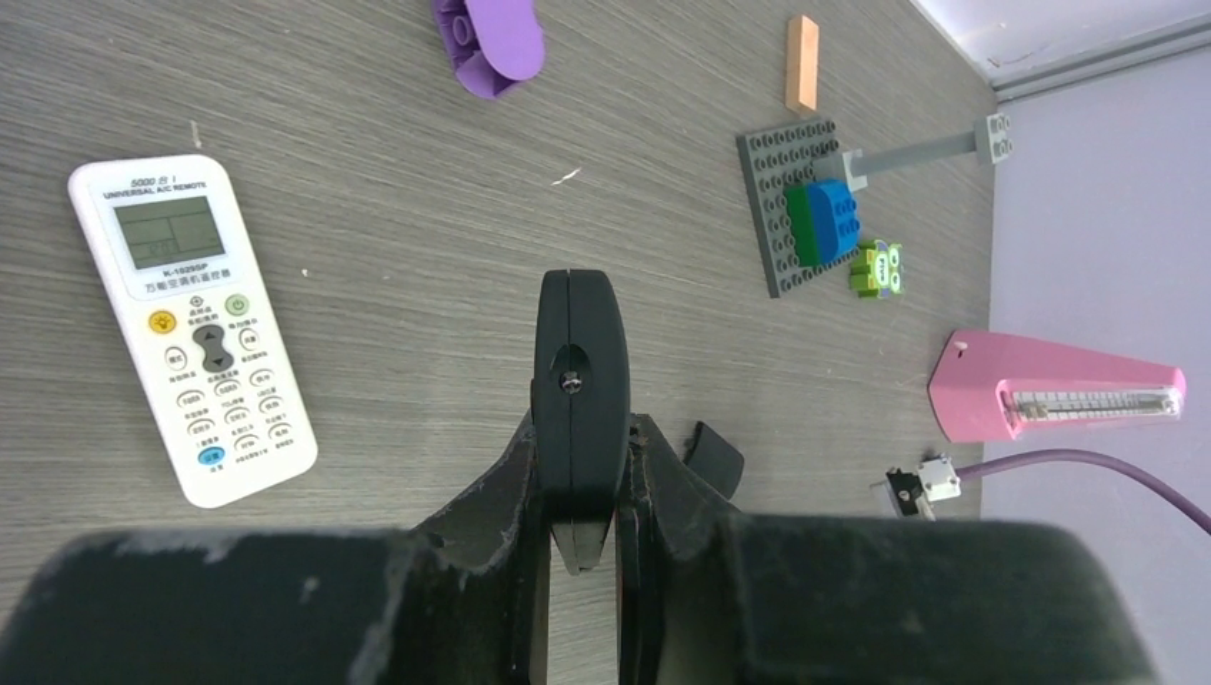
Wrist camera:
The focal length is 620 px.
Determine the length of the remote located at (157, 210).
(A) 5.9 centimeters
(B) 13.0 centimeters
(C) 2.7 centimeters
B
Give the 3D distance separating the orange block located at (800, 29) and the remote located at (157, 210).
(A) 23.2 centimeters
(B) 5.5 centimeters
(C) 47.8 centimeters
(D) 11.3 centimeters
C
Which is nearest the camera out of the orange block located at (800, 29) and the remote located at (157, 210)?
(A) the remote
(B) the orange block
A
